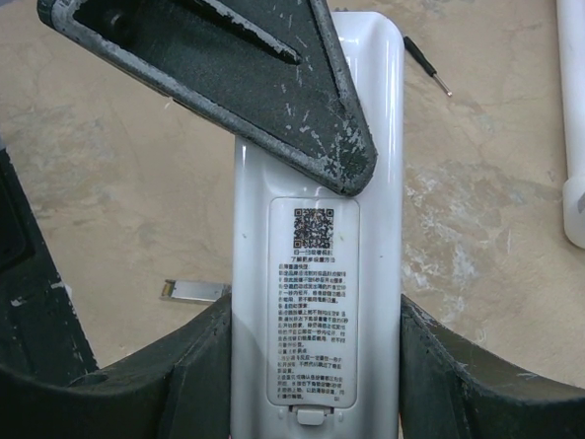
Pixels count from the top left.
<question>The surface at 508,343 closer than 10 cm to the lens?
(A) Yes (B) No</question>
<answer>(B) No</answer>
<question>Which is more close to camera, the printed label @ 315,292 or the white pipe @ 580,95?
(A) the white pipe (B) the printed label</question>
<answer>(B) the printed label</answer>
<question>What's the camera depth reading for the surface at 340,154?
(A) 10.5 cm (B) 5.1 cm</question>
<answer>(A) 10.5 cm</answer>
<question>Tell me how far into the scene the surface at 131,88 sits, measured from the camera.
(A) 91.5 cm (B) 42.7 cm</question>
<answer>(B) 42.7 cm</answer>
